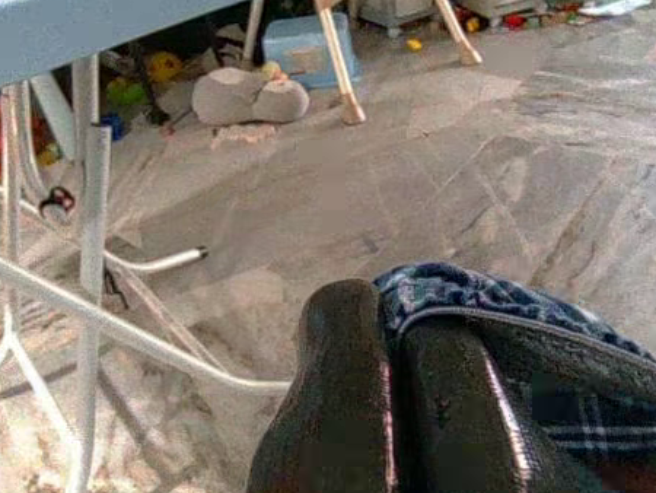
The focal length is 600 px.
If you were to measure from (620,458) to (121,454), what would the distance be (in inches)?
39.59

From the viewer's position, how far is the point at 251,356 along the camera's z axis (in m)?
1.099

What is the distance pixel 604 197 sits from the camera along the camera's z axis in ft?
4.344

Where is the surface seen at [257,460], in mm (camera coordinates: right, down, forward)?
(-8, 24, 65)

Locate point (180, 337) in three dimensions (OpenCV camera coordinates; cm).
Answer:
(-25.0, 15.6, 101.1)

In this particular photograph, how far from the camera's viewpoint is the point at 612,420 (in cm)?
10.0

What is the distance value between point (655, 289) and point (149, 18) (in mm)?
1031

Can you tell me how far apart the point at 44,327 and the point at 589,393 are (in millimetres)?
1332

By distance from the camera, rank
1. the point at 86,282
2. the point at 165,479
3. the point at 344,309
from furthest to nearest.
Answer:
the point at 165,479 → the point at 86,282 → the point at 344,309

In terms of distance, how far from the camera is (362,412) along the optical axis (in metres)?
0.064

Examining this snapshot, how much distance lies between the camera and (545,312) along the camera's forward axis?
8.7 cm

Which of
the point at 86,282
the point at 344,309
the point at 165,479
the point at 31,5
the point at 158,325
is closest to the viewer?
the point at 344,309

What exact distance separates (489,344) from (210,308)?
1171 millimetres

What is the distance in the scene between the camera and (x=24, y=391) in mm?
1121

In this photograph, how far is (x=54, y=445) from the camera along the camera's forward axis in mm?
1010

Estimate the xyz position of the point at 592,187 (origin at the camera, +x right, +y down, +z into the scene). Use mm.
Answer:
(615, -136, 1360)

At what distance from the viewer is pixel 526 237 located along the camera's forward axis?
1251 millimetres

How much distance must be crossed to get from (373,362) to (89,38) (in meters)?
0.369

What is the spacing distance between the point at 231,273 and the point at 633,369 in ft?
4.065

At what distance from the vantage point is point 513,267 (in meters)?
1.183

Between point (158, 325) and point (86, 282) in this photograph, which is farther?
point (158, 325)

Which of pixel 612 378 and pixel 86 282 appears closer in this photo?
pixel 612 378

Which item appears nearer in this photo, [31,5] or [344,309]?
[344,309]
